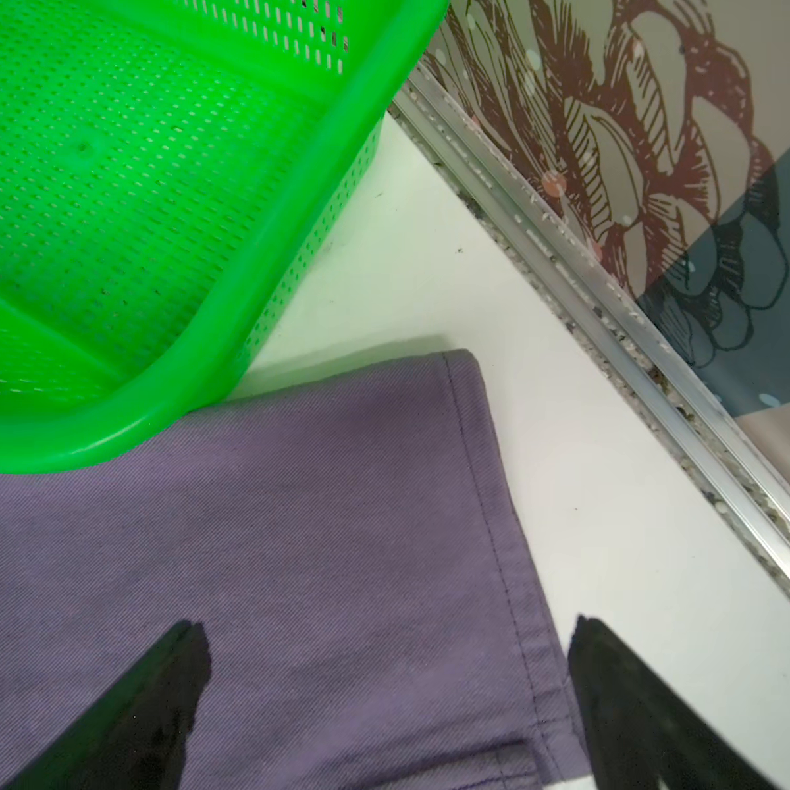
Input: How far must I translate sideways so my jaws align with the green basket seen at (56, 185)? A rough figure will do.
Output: 0.19 m to the left.
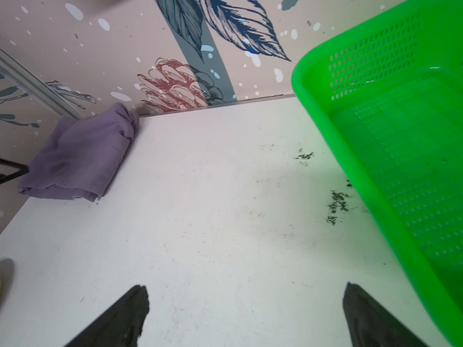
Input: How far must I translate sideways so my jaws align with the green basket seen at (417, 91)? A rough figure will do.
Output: 0.26 m to the right.
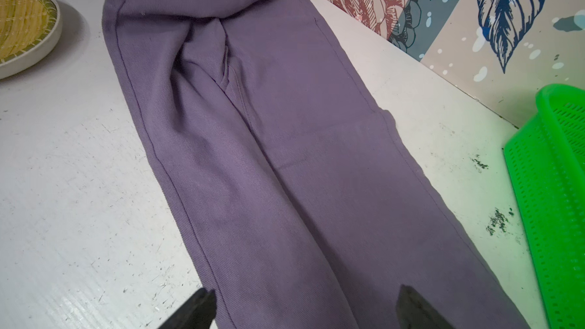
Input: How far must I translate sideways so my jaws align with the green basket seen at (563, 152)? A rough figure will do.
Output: 0.31 m to the right.
